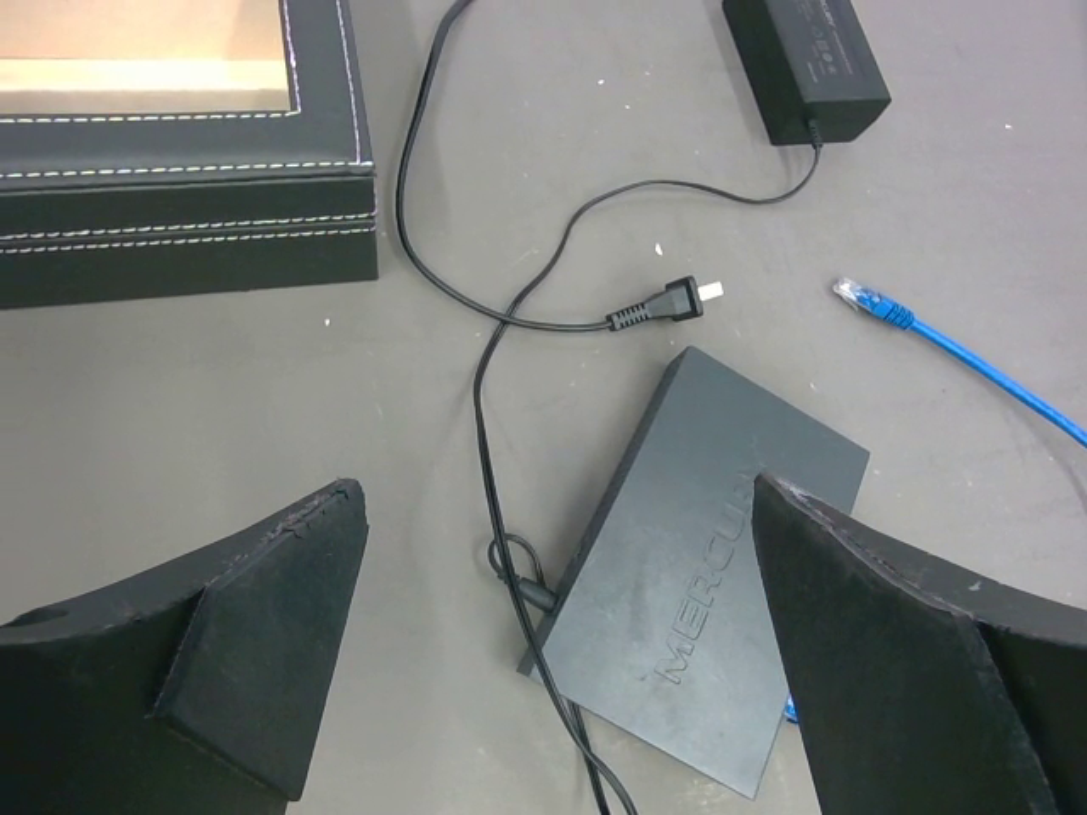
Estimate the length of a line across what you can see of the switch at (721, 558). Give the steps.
Real span ≈ 15.6 cm
Edges: (633, 733), (798, 410)
Span in the image = √((798 - 633)² + (733 - 410)²) = 363 px
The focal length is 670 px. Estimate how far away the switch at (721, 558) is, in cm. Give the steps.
Distance = focal length · real span / span in the image = 670 · 15.6 / 363 = 28.8 cm
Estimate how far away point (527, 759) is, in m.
0.259
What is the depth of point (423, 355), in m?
0.300
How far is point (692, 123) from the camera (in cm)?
37.4
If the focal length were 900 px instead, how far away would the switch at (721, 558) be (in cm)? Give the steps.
Distance = focal length · real span / span in the image = 900 · 15.6 / 363 = 38.7 cm
